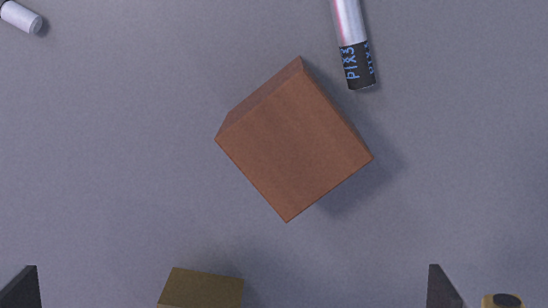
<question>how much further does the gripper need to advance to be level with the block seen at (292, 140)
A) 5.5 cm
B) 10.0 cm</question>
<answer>A)</answer>
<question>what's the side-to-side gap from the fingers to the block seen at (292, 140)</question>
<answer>right by 1.4 cm</answer>
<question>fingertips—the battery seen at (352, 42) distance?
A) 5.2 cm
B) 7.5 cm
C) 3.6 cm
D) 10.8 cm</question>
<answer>D)</answer>
